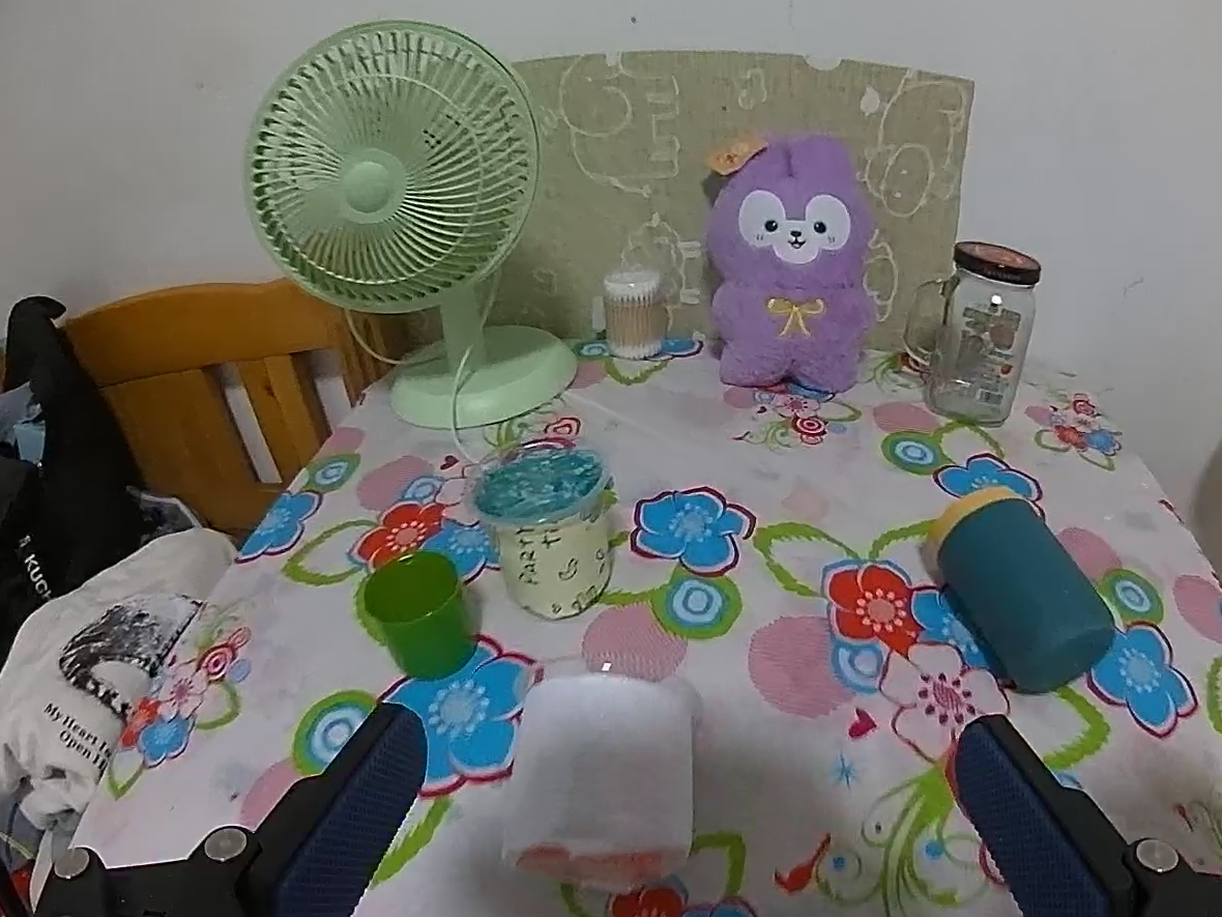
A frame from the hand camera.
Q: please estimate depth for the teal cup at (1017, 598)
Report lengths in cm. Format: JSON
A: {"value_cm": 28.7}
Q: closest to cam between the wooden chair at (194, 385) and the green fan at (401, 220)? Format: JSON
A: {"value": "green fan"}
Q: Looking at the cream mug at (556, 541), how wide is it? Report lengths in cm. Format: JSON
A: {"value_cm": 6.3}
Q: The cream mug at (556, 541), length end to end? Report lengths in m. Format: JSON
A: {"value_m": 0.096}
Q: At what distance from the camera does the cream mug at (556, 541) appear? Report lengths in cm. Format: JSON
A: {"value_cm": 30.7}
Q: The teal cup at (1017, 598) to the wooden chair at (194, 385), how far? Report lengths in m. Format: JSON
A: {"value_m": 0.907}
